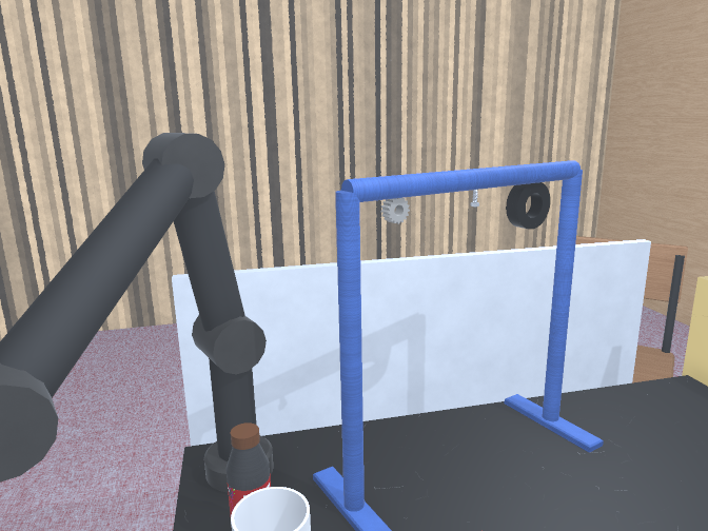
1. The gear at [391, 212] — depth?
About 575 millimetres
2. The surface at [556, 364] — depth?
About 779 millimetres
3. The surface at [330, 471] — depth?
About 703 millimetres
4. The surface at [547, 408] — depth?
About 803 millimetres
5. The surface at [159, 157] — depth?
About 552 millimetres
